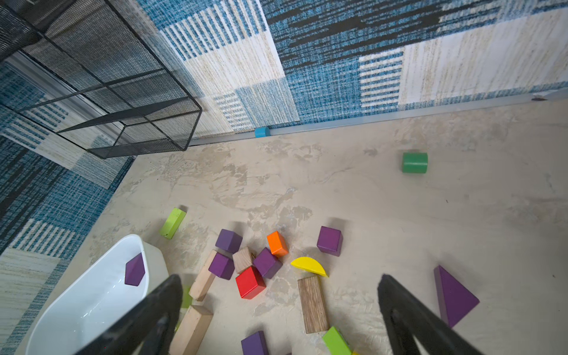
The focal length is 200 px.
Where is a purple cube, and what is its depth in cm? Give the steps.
Position in the image: (329, 240)
Endpoints: (318, 238), (341, 244)
Apparent span = √((341 - 318)² + (244 - 238)²) = 24 px
Actual span ≈ 3.3 cm
Distance = focal length · actual span / apparent span = 200 · 3.3 / 24 = 27.5 cm
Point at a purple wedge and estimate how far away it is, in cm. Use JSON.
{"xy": [454, 296], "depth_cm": 21.2}
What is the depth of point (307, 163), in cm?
40.8
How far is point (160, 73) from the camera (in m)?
0.461
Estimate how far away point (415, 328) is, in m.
0.071
